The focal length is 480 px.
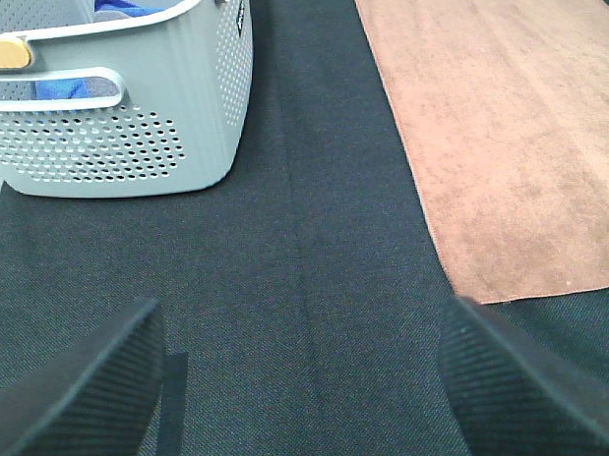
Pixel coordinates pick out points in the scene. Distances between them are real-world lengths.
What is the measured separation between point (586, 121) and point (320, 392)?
394 mm

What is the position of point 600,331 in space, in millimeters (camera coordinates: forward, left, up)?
(372, -221, -77)

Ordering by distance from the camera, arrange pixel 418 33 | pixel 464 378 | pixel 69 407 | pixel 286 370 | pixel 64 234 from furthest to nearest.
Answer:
pixel 418 33, pixel 64 234, pixel 286 370, pixel 464 378, pixel 69 407

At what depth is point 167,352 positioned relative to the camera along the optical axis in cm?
37.9

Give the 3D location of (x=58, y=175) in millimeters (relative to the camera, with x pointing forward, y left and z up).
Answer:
(448, 227, 49)

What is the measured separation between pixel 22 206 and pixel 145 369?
44.4 cm

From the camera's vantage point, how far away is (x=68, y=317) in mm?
401

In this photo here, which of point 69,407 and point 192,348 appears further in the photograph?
point 192,348

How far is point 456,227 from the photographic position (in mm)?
435

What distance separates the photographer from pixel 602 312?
1.249ft

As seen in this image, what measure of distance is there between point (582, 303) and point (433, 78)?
0.991ft

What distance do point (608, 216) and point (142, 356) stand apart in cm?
44.8

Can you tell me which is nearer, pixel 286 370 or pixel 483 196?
pixel 286 370

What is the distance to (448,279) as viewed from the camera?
40.4 centimetres

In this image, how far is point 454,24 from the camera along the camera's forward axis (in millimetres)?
632

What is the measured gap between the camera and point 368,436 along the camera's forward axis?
13.20 inches

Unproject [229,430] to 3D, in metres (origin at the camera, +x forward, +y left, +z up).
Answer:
(0.342, 0.051, -0.139)

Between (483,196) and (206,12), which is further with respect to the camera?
(483,196)

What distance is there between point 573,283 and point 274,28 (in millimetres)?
476

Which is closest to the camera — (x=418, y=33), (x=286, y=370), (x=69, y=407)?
(x=69, y=407)

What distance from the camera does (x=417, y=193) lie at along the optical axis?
0.461m

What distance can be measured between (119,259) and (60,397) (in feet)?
1.243

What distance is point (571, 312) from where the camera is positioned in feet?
1.254
